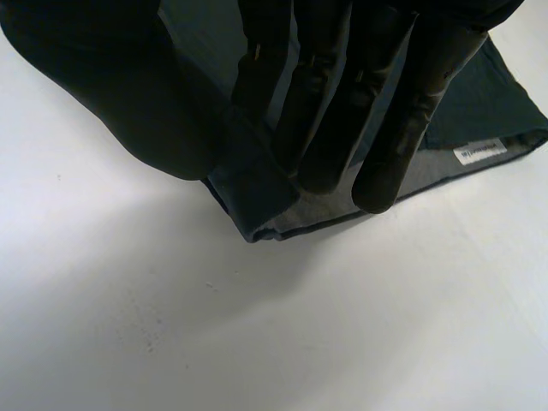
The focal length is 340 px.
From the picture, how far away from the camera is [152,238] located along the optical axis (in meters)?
0.20

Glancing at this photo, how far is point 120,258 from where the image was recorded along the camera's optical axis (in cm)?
19.0

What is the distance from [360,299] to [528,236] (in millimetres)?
183

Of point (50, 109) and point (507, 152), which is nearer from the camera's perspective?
point (50, 109)

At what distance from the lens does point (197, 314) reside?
0.619ft

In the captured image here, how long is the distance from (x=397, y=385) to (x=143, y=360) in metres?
0.15

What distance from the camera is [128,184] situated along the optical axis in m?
0.21

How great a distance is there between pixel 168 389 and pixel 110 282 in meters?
0.06

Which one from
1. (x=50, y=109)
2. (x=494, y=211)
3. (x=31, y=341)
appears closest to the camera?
(x=31, y=341)

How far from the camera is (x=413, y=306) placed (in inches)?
8.77

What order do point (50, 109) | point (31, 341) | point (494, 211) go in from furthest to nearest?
point (494, 211) > point (50, 109) > point (31, 341)

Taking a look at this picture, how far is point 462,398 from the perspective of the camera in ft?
0.69

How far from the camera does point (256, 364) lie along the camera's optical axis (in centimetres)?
18.6

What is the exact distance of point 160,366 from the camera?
0.578ft

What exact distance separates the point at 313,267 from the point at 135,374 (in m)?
0.12

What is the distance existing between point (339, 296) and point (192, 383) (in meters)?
0.10

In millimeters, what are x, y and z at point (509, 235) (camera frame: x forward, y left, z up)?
(281, -201, -27)

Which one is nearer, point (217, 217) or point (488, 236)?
point (217, 217)

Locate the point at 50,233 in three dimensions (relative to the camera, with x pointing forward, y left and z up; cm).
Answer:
(18.7, 12.4, -1.7)

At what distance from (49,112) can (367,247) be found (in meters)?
0.23

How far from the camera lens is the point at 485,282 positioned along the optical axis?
25.0 cm

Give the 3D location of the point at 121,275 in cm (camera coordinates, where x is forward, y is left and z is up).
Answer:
(18.7, 8.4, -4.0)

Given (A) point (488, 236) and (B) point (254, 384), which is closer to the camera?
(B) point (254, 384)
